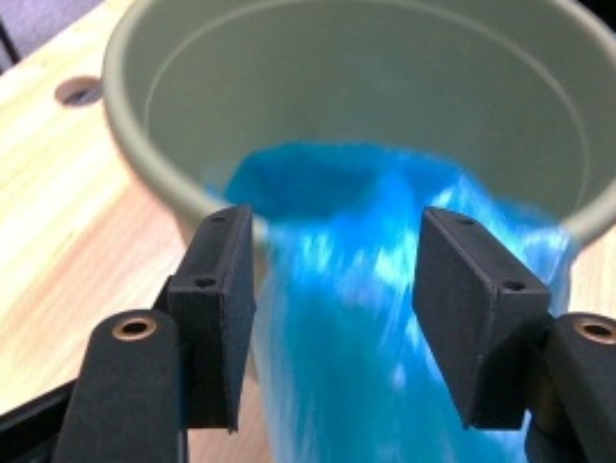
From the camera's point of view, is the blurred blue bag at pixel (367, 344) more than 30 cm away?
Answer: no
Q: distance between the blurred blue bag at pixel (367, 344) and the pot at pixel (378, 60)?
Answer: I'd say 21.3 cm.
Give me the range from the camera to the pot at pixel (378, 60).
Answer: Roughly 30.2 cm from the viewpoint.
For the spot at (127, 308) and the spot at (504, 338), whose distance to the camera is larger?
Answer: I think the spot at (127, 308).
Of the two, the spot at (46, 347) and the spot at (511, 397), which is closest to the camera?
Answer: Looks like the spot at (511, 397).
